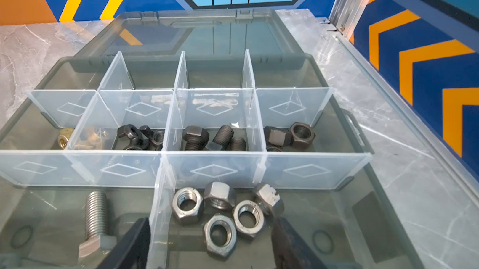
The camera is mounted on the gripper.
Input: For the long silver bolt at (97, 218), what's the left/right correction for the gripper, in centimeters? Format: JSON Count right as positive.
Output: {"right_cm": -8.6}
Input: what's the forward distance to the long silver bolt at (97, 218) from the fingertips along the approach axis
[centimeters] Format: JSON
Output: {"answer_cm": 4.3}
